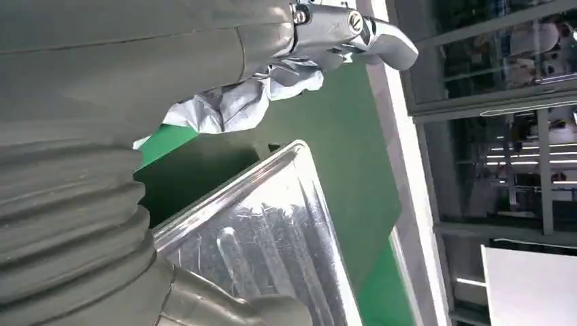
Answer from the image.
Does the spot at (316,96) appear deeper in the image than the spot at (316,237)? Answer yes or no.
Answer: yes
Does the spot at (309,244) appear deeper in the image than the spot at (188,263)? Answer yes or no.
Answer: yes
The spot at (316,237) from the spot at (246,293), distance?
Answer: about 11.4cm
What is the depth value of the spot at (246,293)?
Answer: about 27.9cm
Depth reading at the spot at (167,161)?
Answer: about 29.0cm
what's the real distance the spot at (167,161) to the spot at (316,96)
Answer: about 28.5cm
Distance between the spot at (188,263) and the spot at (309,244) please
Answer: about 16.0cm
